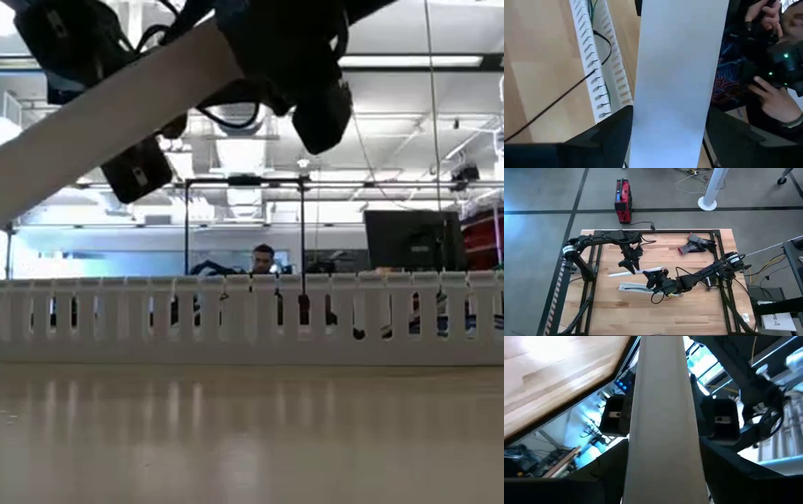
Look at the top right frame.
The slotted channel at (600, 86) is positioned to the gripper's left.
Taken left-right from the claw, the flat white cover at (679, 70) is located 0.2in right.
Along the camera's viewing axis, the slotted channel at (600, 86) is 9.0in out.
